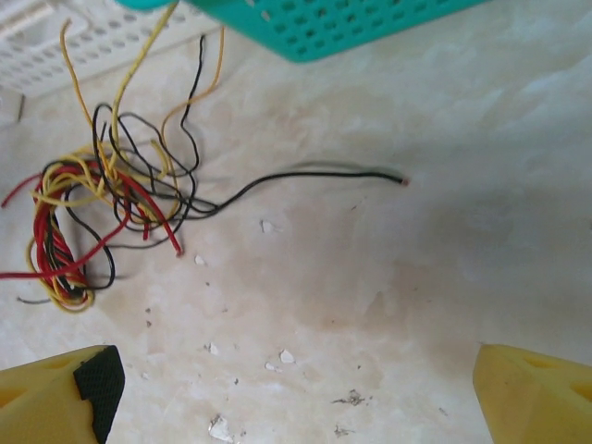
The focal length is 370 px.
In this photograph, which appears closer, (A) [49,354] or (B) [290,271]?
(B) [290,271]

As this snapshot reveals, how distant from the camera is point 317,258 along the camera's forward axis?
0.640 ft

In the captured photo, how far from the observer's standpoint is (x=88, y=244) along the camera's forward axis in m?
0.278

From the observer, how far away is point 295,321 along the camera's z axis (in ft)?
0.634

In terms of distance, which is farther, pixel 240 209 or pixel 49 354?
pixel 49 354

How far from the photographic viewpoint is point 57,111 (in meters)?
0.333

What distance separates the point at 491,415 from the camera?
87 mm

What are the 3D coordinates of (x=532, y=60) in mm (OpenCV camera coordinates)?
(111, -78, 169)

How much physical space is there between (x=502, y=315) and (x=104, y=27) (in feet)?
0.986

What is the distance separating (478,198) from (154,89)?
0.800 feet

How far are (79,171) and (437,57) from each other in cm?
25.3

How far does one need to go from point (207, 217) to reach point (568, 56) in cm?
20.5

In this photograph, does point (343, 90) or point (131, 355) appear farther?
point (131, 355)

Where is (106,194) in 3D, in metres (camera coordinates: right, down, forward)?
(-0.143, -0.024, 0.273)

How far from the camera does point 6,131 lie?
1.202ft

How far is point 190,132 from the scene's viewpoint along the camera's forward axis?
10.02 inches

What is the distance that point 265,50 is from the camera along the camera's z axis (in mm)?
240
